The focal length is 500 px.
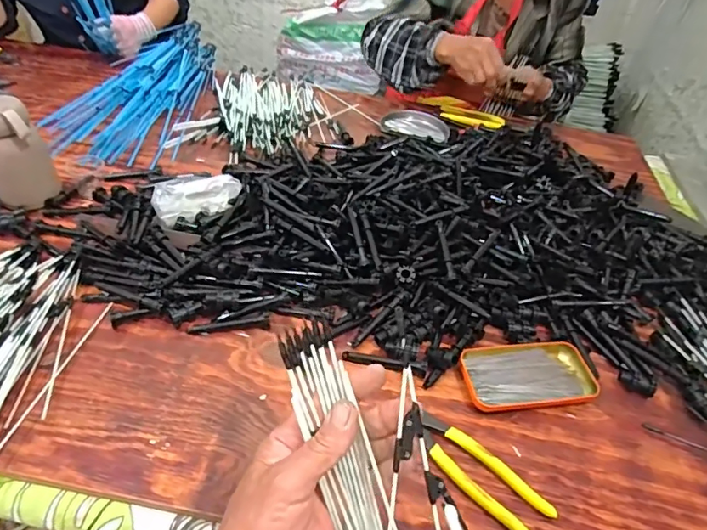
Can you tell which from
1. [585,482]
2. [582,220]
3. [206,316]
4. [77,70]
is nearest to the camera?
[585,482]

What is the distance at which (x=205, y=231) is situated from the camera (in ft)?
2.142

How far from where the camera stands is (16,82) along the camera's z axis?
3.150 feet

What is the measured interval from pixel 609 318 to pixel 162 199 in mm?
606

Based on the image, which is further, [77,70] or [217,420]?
[77,70]

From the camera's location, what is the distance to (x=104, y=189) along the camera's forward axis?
0.726 metres

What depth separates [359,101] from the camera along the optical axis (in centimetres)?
105.4

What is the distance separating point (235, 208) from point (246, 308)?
0.163 metres

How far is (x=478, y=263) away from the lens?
0.664m

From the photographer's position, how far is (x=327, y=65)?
1470 millimetres

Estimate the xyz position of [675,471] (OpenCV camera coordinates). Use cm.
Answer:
(32.7, 21.1, 51.4)

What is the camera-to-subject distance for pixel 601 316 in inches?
24.58

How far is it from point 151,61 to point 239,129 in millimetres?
244

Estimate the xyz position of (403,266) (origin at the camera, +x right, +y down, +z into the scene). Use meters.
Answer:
(0.062, 0.002, 0.630)

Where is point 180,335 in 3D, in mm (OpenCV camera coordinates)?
(-199, 82, 574)

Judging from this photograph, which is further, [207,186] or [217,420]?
[207,186]

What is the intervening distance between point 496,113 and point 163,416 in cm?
89.1

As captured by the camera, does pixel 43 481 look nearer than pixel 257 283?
Yes

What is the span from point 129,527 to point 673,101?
1.528 meters

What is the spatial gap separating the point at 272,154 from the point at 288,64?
2.442 feet

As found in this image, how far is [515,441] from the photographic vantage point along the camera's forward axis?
1.705 feet

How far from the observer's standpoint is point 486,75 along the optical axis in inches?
36.86

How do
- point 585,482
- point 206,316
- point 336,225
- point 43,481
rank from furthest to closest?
point 336,225 → point 206,316 → point 585,482 → point 43,481
